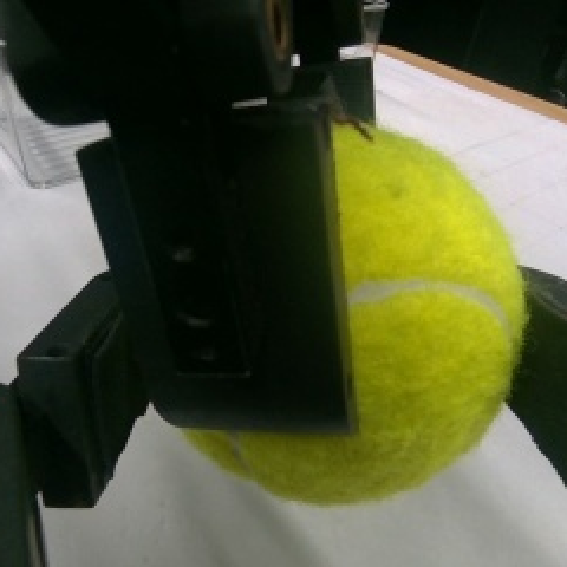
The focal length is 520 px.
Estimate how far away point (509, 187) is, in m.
0.307
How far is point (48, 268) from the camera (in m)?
0.218
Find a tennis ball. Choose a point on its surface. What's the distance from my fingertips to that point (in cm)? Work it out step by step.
Where the fingertips would meet: at (320, 313), depth ≈ 11.2 cm
Tennis ball: at (433, 277), depth ≈ 6.2 cm
Ahead = object depth − fingertip depth = 6.2 − 11.2 = -5.0 cm
Right of the fingertips ≈ 1.0 cm
Down from the fingertips ≈ -0.7 cm
Distance = √(ahead² + right² + down²) = √((-5.0)² + 1.0² + (-0.7)²) = 5.1 cm
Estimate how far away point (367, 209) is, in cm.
6.2
